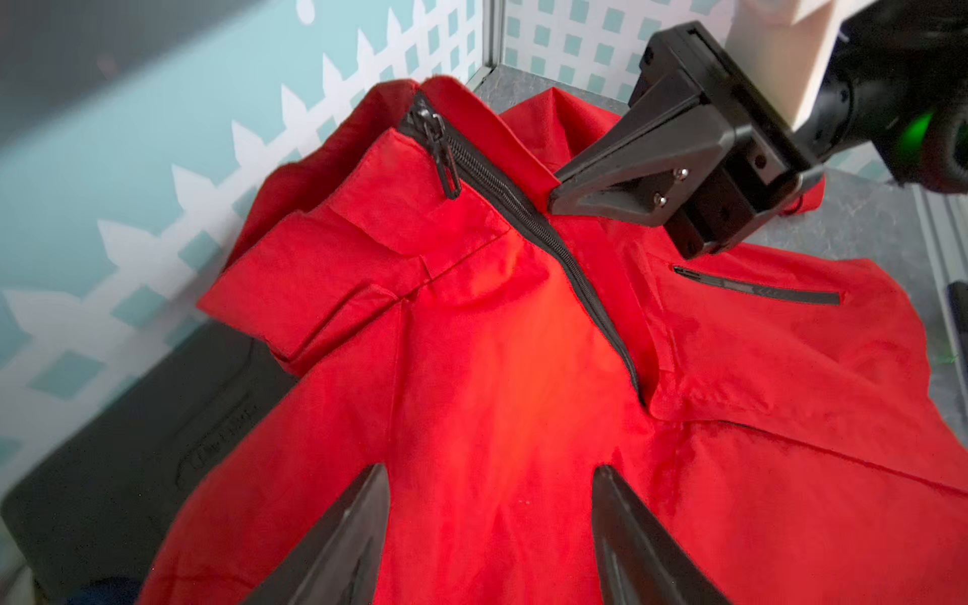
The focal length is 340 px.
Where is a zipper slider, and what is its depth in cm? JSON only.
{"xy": [428, 120], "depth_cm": 13.5}
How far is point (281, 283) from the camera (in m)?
0.17
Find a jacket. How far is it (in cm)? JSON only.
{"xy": [505, 347], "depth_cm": 18.8}
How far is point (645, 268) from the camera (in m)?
0.37
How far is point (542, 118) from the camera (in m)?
0.40
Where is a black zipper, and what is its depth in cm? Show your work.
Position in the image: (808, 297)
Endpoints: (678, 274), (840, 301)
Size in the image = √((840 − 678)² + (301 − 274)²) = 164 px
Physical size ≈ 18.5 cm
Distance from the camera = focal length × physical size / size in the image = 340 × 18.5 / 164 = 38.4 cm
